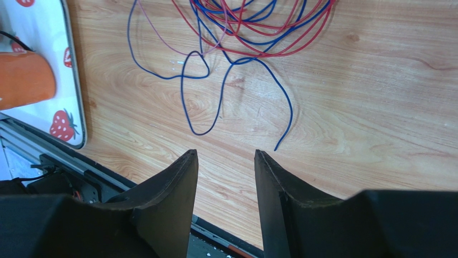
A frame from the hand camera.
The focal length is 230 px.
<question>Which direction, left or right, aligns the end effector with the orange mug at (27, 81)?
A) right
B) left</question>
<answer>B</answer>
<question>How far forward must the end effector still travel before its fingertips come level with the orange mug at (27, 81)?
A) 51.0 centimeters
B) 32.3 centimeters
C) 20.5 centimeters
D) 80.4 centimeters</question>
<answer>C</answer>
